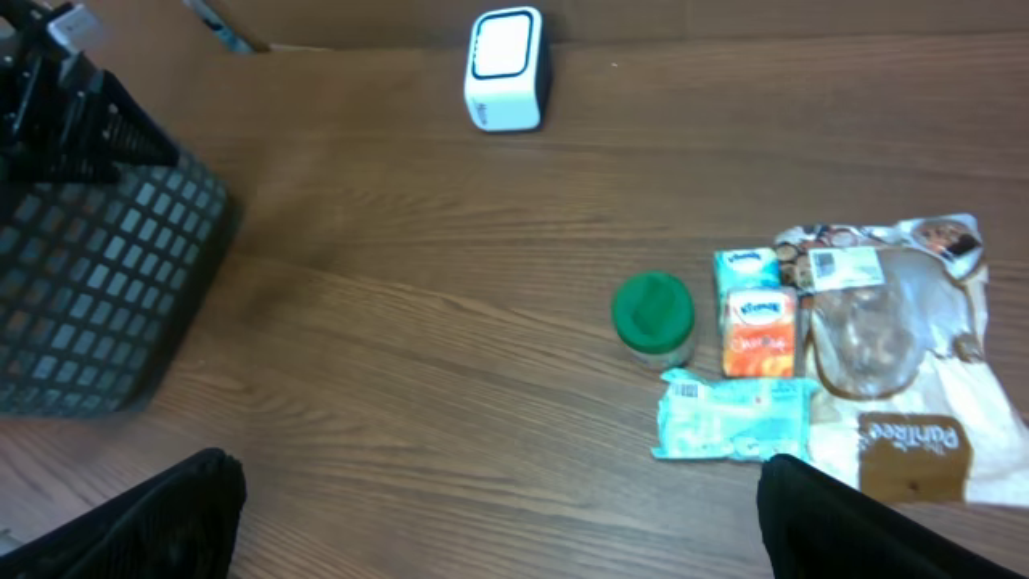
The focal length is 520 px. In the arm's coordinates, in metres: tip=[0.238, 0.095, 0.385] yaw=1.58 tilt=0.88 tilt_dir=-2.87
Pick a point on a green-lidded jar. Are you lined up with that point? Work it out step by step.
Green-lidded jar: pixel (651, 304)
Spot straight below the gripper: (652, 510)
Gap right in the picture ≈ 0.018 m
Gap up in the picture ≈ 0.152 m
Picture right, in the arm's axes = (cos(yaw), sin(yaw)) = (cos(1.58), sin(1.58)) = (-0.009, 1.000)
Picture up, in the arm's axes = (-sin(yaw), cos(yaw)) = (-1.000, -0.009)
Move = gap right * picture right + gap up * picture up = 0.018 * (-0.009, 1.000) + 0.152 * (-1.000, -0.009) = (-0.152, 0.017) m
Target = tip + move = (0.238, 0.095) + (-0.152, 0.017) = (0.086, 0.112) m
Length of the move = sqrt((-0.152)^2 + 0.017^2) = 0.153 m
Lined up (within 0.02 m)? 0.153 >= 0.02, so no
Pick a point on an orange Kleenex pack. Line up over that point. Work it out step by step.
Orange Kleenex pack: pixel (759, 316)
Spot straight below the gripper: (652, 510)
Gap right in the picture ≈ 0.100 m
Gap up in the picture ≈ 0.142 m
Picture right, in the arm's axes = (cos(yaw), sin(yaw)) = (cos(1.58), sin(1.58)) = (-0.009, 1.000)
Picture up, in the arm's axes = (-sin(yaw), cos(yaw)) = (-1.000, -0.009)
Move = gap right * picture right + gap up * picture up = 0.100 * (-0.009, 1.000) + 0.142 * (-1.000, -0.009) = (-0.143, 0.099) m
Target = tip + move = (0.238, 0.095) + (-0.143, 0.099) = (0.095, 0.194) m
Length of the move = sqrt((-0.143)^2 + 0.099^2) = 0.174 m
Lined up before moving (within 0.02 m)? 0.174 >= 0.02, so no
